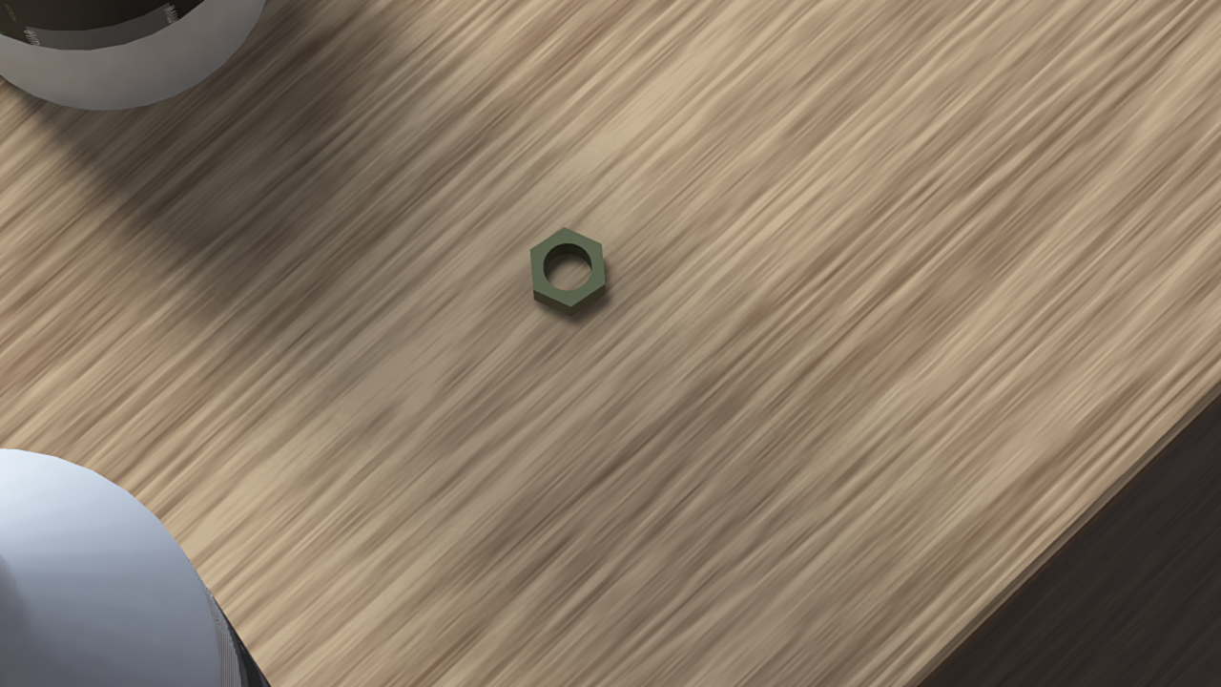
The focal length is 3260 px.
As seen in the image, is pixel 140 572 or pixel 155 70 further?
pixel 155 70

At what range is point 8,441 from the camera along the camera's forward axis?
2.364 ft

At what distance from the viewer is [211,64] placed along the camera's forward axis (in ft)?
2.421

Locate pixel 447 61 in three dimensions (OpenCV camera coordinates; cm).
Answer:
(-3.7, -6.4, 74.4)

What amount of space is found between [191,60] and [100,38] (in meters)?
0.035

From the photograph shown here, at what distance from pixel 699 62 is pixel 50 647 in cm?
30.6

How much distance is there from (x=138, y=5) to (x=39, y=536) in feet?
0.728

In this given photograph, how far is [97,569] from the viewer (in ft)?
1.626

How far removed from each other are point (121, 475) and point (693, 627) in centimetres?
13.1

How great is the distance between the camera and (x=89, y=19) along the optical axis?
68.5 centimetres

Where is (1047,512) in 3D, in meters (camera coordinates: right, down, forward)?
(0.096, 0.037, 0.717)

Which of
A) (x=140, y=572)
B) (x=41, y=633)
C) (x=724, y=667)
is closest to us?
(x=41, y=633)

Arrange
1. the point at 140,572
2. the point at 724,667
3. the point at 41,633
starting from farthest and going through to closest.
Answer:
the point at 724,667 > the point at 140,572 > the point at 41,633

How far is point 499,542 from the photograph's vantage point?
28.14 inches

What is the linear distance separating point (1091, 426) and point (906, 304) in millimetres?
49

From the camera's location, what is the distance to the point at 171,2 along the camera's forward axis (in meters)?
0.693

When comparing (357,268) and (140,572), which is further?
(357,268)

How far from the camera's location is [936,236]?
0.733 m

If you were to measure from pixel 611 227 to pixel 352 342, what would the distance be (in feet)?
0.209

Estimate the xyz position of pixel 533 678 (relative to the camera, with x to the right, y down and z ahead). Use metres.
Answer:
(-0.017, 0.073, 0.707)

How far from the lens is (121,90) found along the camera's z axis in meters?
0.729

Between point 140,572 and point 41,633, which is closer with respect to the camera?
point 41,633

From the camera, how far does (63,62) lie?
71.0cm
